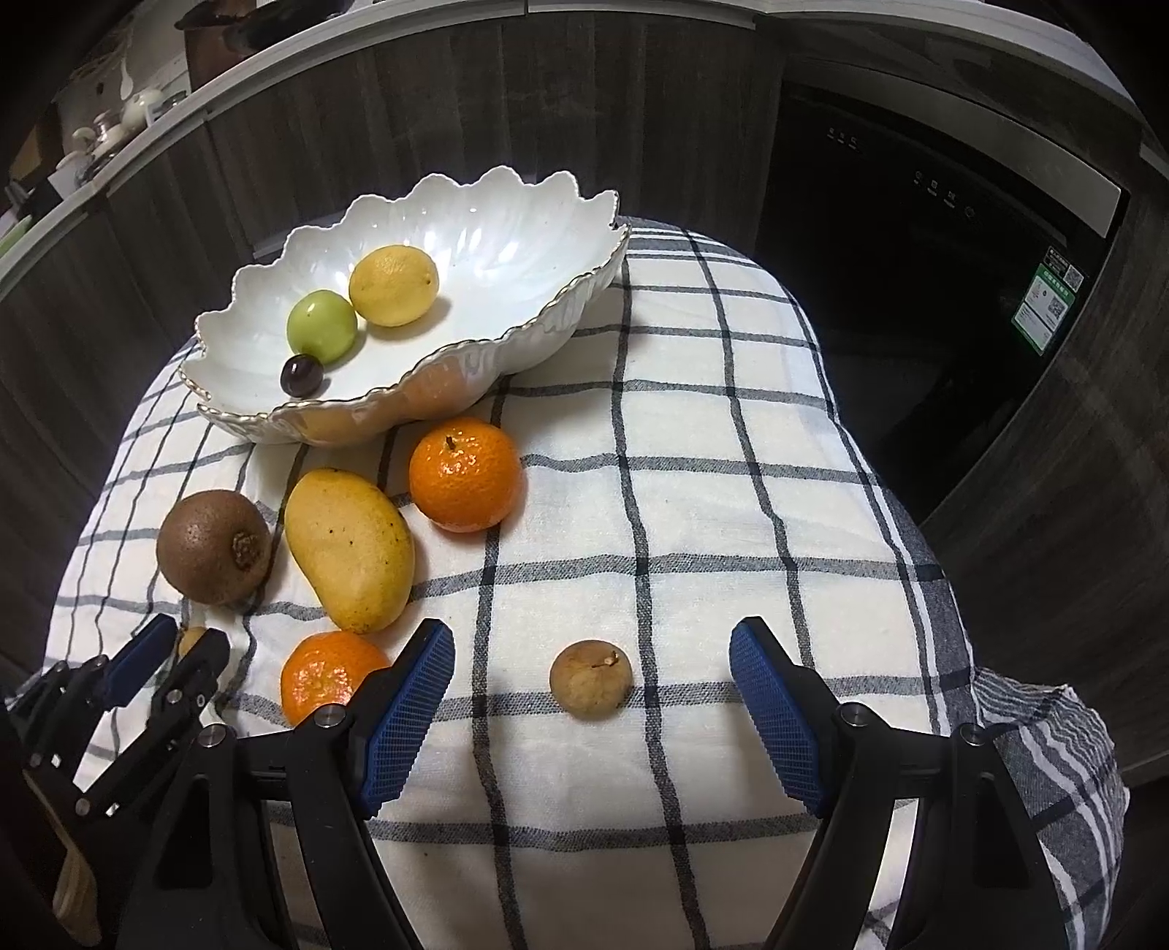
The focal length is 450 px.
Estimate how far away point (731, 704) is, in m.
0.146
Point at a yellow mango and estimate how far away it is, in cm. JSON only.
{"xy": [351, 542], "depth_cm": 15.1}
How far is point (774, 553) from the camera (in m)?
0.179
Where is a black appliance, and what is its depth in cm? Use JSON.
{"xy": [919, 193], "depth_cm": 35.1}
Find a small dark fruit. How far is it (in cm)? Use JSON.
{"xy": [302, 374], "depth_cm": 21.9}
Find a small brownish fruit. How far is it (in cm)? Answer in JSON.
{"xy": [590, 677], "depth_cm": 13.3}
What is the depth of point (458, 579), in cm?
17.8
